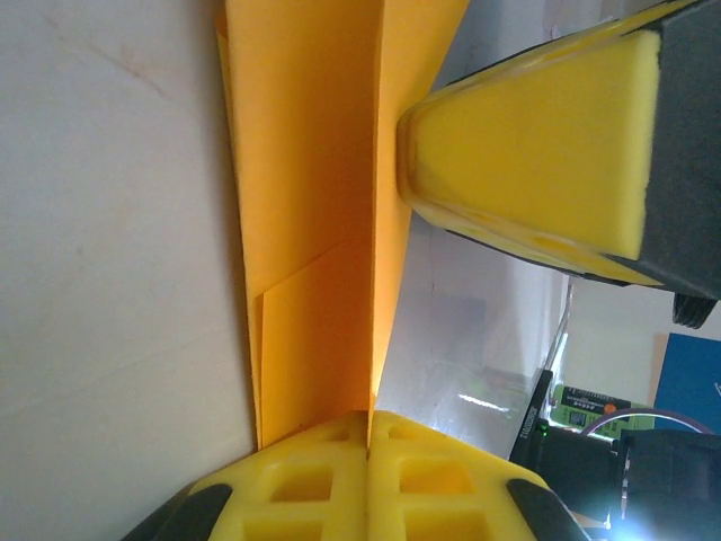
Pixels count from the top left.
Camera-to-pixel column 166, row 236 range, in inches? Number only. 2.2
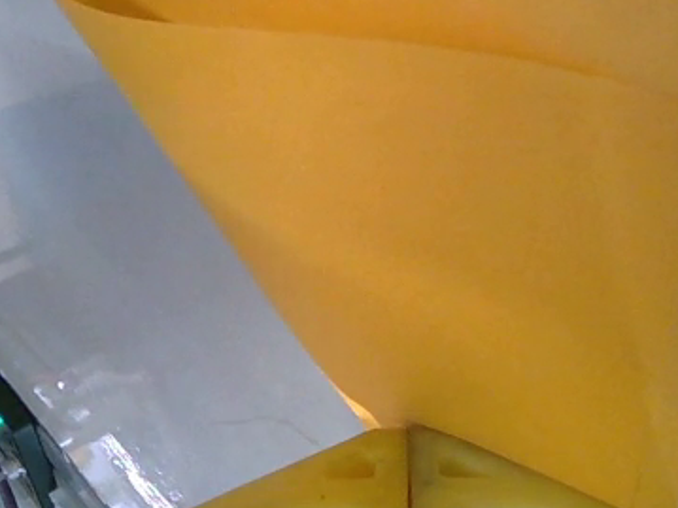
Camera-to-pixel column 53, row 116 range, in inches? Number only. 5.8
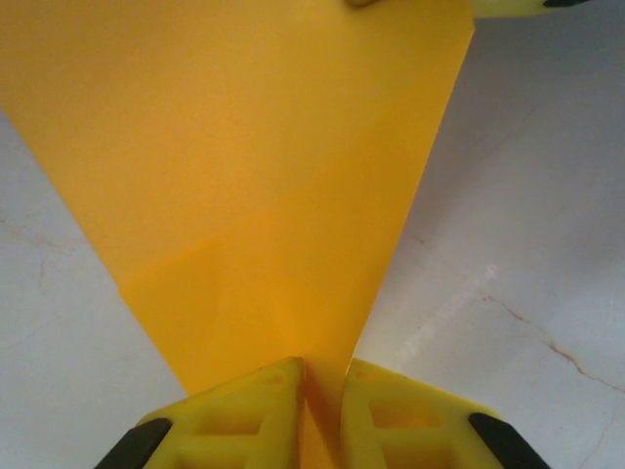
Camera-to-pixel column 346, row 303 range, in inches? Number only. 4.0
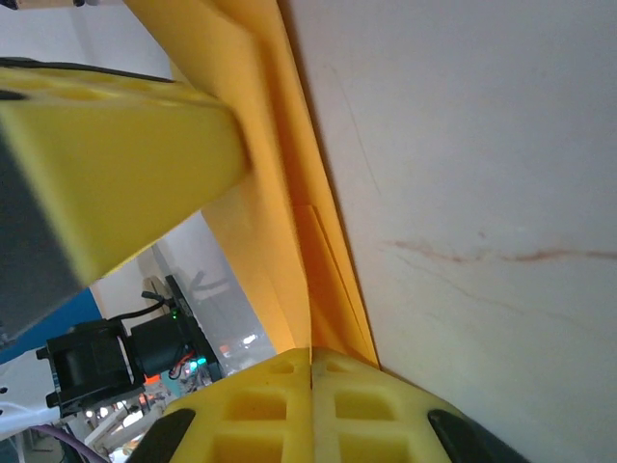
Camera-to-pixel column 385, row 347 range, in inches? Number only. 3.0
